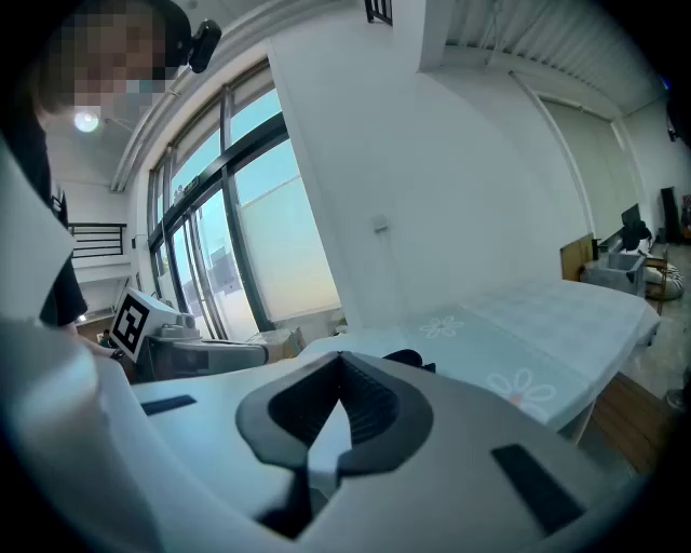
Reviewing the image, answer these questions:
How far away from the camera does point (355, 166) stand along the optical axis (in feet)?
2.951

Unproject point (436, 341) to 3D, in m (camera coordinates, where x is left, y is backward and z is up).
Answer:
(-0.287, -0.449, -0.214)

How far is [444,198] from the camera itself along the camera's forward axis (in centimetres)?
81.9

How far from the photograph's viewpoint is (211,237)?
156.6 centimetres

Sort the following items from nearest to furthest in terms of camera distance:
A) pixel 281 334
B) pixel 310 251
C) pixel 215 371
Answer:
1. pixel 215 371
2. pixel 281 334
3. pixel 310 251

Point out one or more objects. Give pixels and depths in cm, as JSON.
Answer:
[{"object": "case", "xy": [405, 356], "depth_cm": 37.3}]

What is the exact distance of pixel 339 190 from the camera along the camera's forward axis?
0.934m

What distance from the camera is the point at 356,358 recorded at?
9.5cm

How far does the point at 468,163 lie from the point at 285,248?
151.0cm

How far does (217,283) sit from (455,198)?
232.6cm

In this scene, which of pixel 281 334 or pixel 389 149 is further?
pixel 281 334

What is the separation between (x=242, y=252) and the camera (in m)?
1.449

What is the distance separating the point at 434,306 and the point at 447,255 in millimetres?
308

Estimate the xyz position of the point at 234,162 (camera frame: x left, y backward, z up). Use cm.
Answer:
(117.3, -134.8, 118.5)

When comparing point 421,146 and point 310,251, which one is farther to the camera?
point 310,251

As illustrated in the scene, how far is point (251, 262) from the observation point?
149.0cm

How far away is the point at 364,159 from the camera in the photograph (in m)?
0.883

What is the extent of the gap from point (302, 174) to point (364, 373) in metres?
1.151
